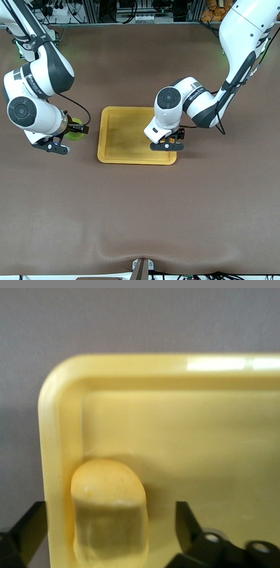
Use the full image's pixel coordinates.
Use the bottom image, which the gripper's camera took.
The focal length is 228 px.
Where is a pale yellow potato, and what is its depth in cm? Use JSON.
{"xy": [110, 511], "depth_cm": 16.9}
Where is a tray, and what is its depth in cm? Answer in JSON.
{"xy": [57, 429], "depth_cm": 17.9}
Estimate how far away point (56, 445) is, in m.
0.181
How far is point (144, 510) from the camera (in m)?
0.180
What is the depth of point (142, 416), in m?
0.188
